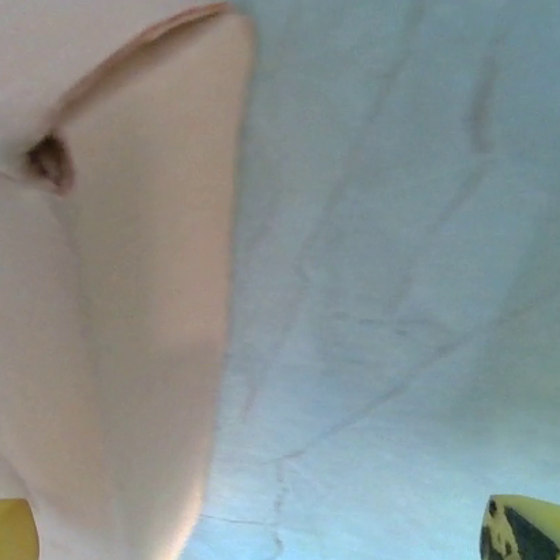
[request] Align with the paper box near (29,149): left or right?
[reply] Left for the paper box near (29,149).
